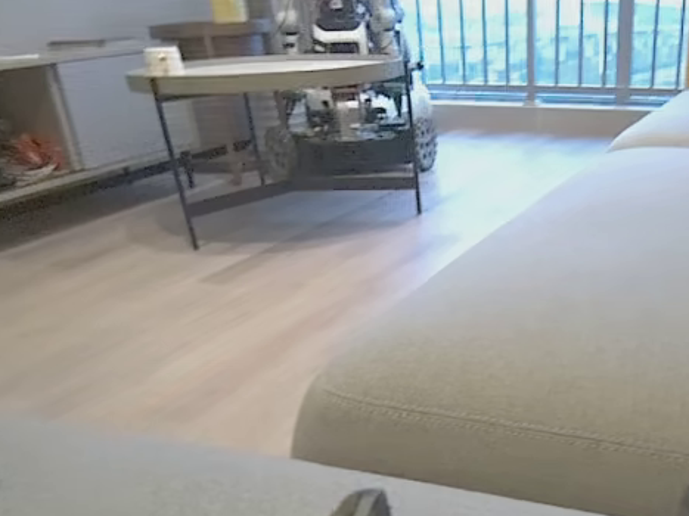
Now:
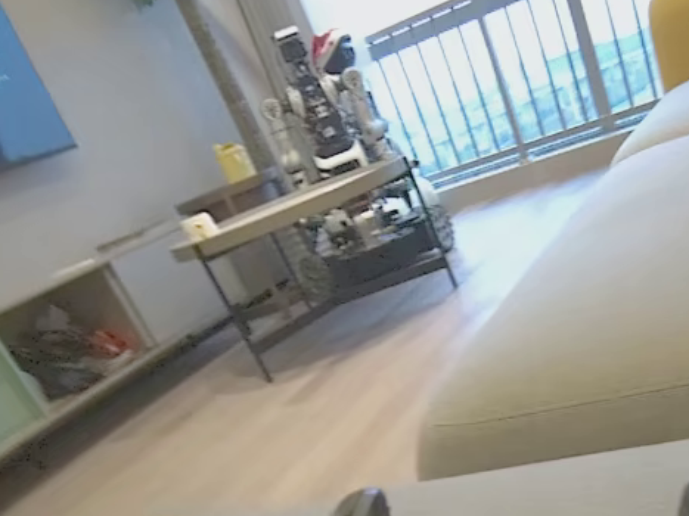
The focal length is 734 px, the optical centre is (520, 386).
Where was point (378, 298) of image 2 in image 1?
[336, 197]
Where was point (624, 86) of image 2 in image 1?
[652, 56]
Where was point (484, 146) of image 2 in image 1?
[495, 68]
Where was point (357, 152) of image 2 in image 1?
[360, 35]
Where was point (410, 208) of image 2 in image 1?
[399, 113]
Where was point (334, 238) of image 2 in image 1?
[310, 115]
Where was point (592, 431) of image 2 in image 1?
[480, 451]
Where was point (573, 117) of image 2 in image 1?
[593, 69]
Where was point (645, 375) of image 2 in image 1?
[552, 412]
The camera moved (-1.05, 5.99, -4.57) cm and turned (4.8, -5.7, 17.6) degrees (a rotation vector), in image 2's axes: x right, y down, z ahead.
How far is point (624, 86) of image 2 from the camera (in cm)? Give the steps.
In image 1: (652, 56)
Lens distortion: small
With the camera's turn undone = (652, 56) rotated by (-4.8, 5.7, -17.6) degrees = (626, 87)
Parallax in x = 626 - 624 = 2 px, too small to triangulate
Estimated depth: about 325.7 cm
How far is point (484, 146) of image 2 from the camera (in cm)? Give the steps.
In image 1: (495, 68)
Lens distortion: small
With the camera's turn undone = (495, 68) rotated by (-4.8, 5.7, -17.6) degrees = (484, 150)
Parallax in y = 150 - 146 = 4 px, too small to triangulate
Estimated depth: about 356.4 cm
